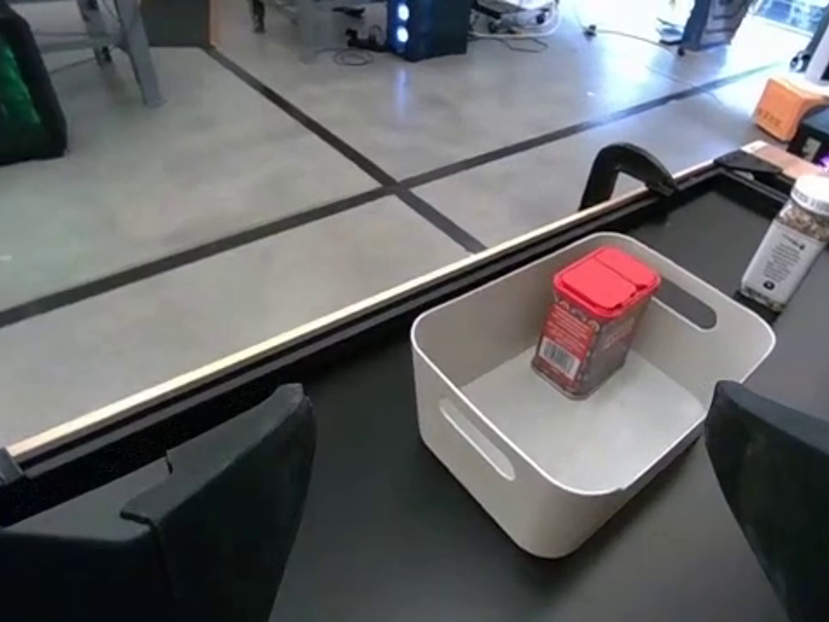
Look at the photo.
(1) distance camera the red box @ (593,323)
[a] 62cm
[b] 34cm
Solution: [b] 34cm
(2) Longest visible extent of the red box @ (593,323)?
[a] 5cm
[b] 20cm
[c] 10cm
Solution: [c] 10cm
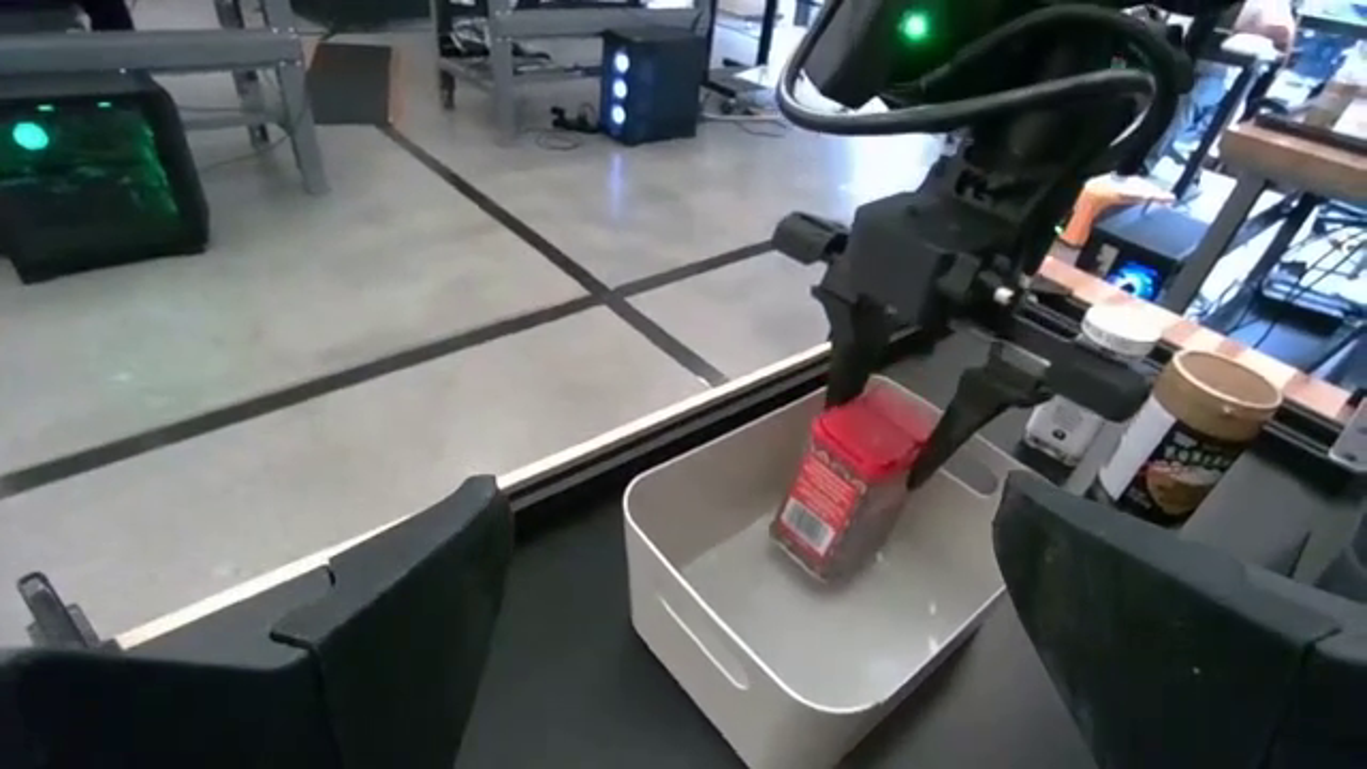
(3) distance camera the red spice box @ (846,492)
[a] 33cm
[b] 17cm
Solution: [a] 33cm
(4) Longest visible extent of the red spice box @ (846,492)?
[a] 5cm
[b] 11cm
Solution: [b] 11cm
